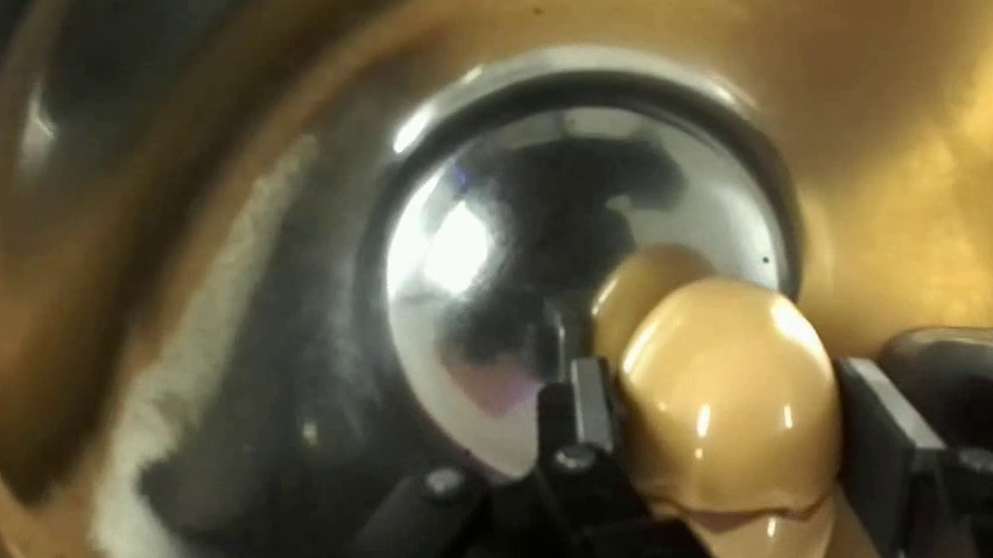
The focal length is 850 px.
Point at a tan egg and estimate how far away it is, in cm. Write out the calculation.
Location: (724, 374)
Edge pixels: (730, 280), (730, 513)
Span in the image = 513 - 280 = 233 px
True span: about 4.4 cm
Depth = focal length * true span / span in the image = 850 * 4.4 / 233 = 16.1 cm
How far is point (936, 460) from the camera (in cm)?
13.0
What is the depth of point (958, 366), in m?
0.17
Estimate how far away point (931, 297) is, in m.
0.19
